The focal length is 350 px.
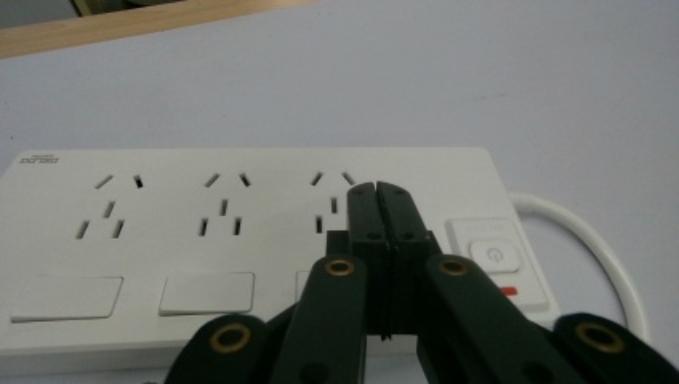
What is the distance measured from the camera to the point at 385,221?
88mm

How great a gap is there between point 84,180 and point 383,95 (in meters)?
0.17

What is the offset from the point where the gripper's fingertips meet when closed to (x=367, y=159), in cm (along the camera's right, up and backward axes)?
(0.3, 2.3, -4.5)

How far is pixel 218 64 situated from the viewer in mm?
244

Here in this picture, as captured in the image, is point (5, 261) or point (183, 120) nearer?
point (5, 261)

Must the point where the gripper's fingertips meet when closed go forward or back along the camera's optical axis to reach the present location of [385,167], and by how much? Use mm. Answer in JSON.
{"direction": "forward", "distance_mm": 43}

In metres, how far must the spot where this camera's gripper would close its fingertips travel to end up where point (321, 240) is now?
0.03

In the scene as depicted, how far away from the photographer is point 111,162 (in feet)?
0.49

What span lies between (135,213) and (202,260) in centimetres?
3.6

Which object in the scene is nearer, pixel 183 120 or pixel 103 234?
pixel 103 234

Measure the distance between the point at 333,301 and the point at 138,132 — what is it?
18.5cm

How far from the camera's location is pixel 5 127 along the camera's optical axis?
0.639 ft

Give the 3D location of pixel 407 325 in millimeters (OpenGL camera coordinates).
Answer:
(16, -31, -80)

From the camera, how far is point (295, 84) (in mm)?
234

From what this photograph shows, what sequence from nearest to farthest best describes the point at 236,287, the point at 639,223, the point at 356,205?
the point at 356,205
the point at 236,287
the point at 639,223

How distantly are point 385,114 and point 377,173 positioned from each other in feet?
0.26

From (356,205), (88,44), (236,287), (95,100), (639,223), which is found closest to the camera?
(356,205)

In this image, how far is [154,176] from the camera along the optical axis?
14.6cm

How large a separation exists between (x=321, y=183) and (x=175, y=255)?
0.06m

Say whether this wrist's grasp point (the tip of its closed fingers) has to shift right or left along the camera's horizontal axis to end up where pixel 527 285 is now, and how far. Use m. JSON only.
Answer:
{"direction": "right", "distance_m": 0.057}

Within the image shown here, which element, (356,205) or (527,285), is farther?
(527,285)

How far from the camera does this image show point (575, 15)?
1.057 ft

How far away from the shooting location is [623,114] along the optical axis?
9.10 inches

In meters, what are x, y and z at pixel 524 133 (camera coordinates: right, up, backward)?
(0.114, 0.036, -0.214)

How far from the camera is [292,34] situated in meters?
0.28

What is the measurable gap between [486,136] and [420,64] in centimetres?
8.2

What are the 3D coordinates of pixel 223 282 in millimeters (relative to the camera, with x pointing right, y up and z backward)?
(-40, -31, -118)
